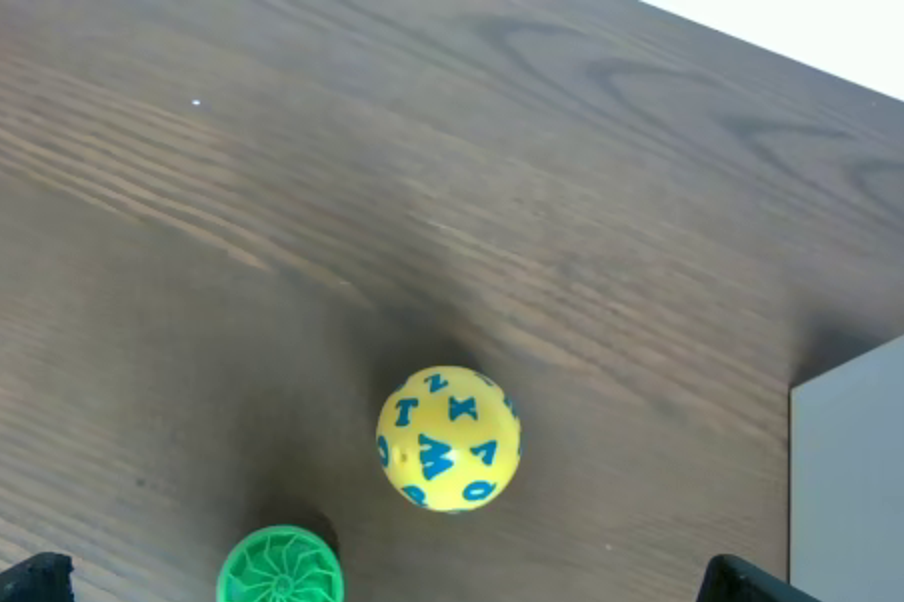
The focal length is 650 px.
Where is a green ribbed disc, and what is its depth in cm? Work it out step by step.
Location: (281, 587)
Opposite edges: (219, 592), (343, 592)
Span in pixels = 343 - 219 = 124 px
Physical span ≈ 5.0 cm
Depth = focal length × physical span / span in pixels = 650 × 5.0 / 124 = 26.2 cm
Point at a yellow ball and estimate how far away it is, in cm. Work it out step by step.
Location: (449, 429)
Opposite edges: (449, 367), (449, 511)
Span in pixels = 511 - 367 = 144 px
Physical span ≈ 6.1 cm
Depth = focal length × physical span / span in pixels = 650 × 6.1 / 144 = 27.5 cm
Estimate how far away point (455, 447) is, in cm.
26.3
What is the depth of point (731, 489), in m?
0.349
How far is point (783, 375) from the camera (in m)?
0.386
